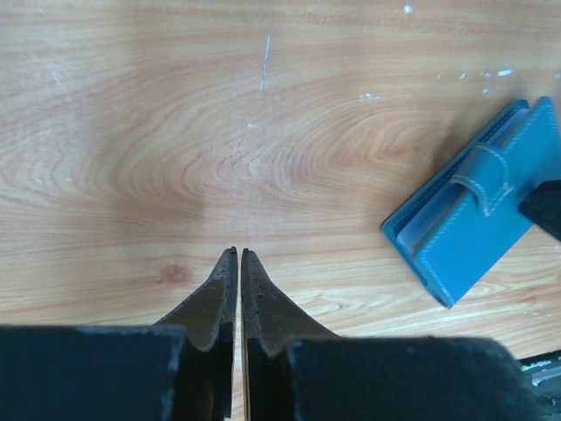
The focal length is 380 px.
(1) I need the width of the card holder. Report lengths in inches. Roughly is fine.
Solution: 2 inches
(2) Tell me the distance between the camera and the card holder. Report lengths in inches. Roughly is fine.
Solution: 7 inches
(3) How long is the card holder in reality, in inches? Roughly is fine.
Solution: 4 inches
